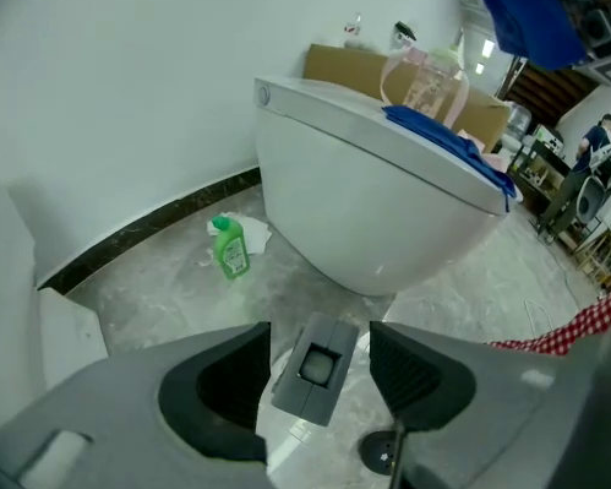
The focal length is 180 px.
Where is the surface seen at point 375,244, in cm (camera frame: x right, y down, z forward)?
(15.1, 0.1, 38.3)

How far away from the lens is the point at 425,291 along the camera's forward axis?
2.003 ft

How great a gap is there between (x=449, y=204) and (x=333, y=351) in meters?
0.273

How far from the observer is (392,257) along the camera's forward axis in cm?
38.0

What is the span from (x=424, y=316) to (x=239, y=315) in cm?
59.7

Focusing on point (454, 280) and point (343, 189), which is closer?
point (343, 189)

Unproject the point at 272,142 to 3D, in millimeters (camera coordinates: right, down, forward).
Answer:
(-90, -263, 441)

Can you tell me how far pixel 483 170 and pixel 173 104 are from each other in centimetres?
77.3

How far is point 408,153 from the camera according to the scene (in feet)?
0.756

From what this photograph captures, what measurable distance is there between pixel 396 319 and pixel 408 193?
44.3cm

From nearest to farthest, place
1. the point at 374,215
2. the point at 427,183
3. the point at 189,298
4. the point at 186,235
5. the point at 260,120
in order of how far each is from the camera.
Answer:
the point at 427,183, the point at 374,215, the point at 260,120, the point at 189,298, the point at 186,235

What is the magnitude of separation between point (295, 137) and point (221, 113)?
0.398 m

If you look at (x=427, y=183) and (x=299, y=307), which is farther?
(x=299, y=307)

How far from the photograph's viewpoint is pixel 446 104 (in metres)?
0.266

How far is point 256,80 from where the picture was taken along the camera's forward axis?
0.359 metres

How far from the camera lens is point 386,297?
0.584 m

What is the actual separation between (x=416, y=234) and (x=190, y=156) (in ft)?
2.397

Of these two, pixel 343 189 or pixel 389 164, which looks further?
pixel 343 189

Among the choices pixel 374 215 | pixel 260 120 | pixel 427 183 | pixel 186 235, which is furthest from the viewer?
pixel 186 235

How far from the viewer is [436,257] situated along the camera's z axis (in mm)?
330

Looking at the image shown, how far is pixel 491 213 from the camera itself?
21.1cm

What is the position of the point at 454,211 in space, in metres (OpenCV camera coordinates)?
(0.237, -0.051, 0.237)

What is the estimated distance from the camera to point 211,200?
2.439 feet
